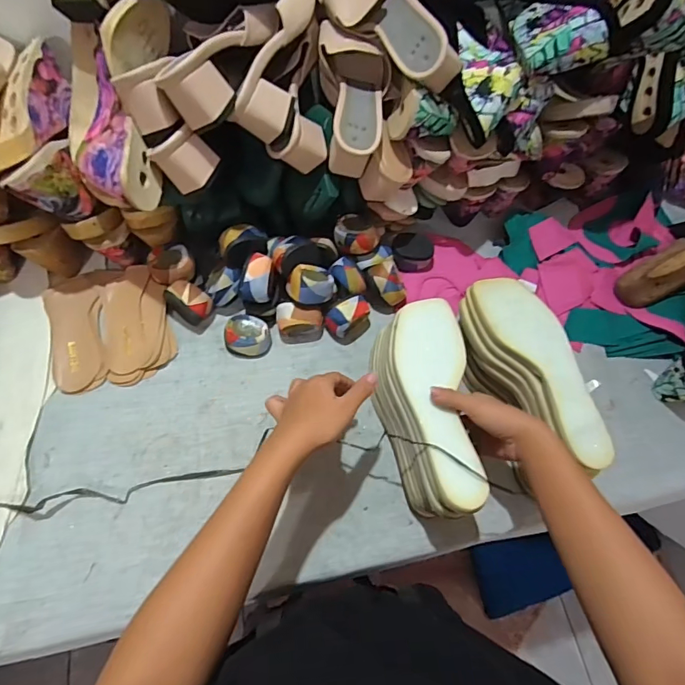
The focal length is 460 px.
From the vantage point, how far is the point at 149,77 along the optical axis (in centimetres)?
46.3

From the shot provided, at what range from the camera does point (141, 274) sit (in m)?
0.65

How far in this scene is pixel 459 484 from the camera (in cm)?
43.8

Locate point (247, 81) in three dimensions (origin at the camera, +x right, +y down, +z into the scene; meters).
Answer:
(-0.101, -0.277, 0.485)

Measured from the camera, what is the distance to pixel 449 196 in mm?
641

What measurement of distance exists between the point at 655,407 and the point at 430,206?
0.41 m

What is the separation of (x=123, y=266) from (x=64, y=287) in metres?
0.08

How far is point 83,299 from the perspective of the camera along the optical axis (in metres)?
0.63

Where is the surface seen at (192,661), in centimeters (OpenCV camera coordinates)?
(-9.6, 20.3, 29.0)

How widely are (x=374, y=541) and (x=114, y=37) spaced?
62.0 cm

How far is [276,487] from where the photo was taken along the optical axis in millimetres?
378

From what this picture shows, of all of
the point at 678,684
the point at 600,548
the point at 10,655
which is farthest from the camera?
the point at 10,655

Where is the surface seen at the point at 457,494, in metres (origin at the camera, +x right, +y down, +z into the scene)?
(0.110, 0.145, 0.433)

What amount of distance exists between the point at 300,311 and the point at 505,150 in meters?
0.34

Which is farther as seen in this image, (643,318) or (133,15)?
(643,318)

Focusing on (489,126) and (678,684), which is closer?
(678,684)

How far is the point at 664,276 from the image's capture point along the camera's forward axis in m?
0.63

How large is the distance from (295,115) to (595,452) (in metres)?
0.49

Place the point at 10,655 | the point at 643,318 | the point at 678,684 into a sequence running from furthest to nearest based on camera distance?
the point at 643,318, the point at 10,655, the point at 678,684

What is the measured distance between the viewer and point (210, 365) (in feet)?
2.02

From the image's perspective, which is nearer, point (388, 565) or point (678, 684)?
point (678, 684)

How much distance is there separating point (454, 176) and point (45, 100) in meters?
0.53

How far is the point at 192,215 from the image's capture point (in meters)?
0.58
